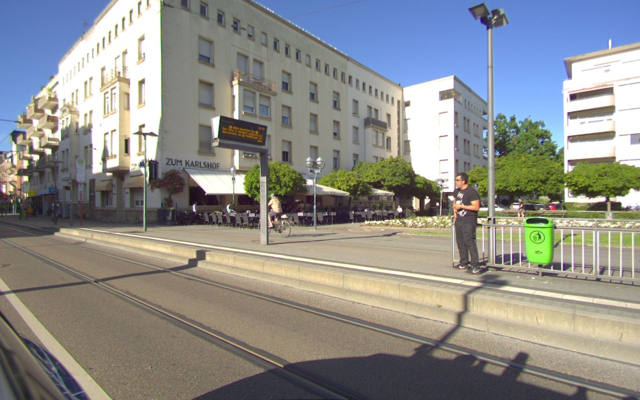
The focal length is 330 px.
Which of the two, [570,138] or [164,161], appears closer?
[164,161]

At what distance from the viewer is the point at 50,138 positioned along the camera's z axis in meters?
49.0

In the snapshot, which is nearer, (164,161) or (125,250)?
(125,250)

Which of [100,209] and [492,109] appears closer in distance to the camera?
[492,109]

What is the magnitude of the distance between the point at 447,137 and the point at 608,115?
679 inches

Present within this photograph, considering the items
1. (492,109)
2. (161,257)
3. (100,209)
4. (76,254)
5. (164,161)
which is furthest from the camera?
(100,209)

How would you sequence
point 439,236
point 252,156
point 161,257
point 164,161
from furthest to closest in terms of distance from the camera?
point 252,156 > point 164,161 > point 439,236 > point 161,257

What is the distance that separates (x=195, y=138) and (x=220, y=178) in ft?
11.2

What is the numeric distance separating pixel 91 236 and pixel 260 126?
9.49 metres

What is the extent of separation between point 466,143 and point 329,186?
103 feet

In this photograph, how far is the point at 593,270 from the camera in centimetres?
599

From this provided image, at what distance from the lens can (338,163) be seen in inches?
1508

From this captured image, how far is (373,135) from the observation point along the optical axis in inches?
1686

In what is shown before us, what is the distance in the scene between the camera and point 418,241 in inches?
487

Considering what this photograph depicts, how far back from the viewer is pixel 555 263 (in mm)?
5146

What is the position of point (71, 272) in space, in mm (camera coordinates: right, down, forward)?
(-5624, 1651, 7683)

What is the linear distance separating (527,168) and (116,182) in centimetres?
3601

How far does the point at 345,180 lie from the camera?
91.0ft

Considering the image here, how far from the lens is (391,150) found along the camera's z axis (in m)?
47.6

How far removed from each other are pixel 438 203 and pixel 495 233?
149ft

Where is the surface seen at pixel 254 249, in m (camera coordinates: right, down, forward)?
(-1.58, 1.29, 8.68)

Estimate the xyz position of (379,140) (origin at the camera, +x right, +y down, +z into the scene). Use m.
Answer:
(8.57, -7.55, 43.91)

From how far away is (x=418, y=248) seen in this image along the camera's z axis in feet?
31.2
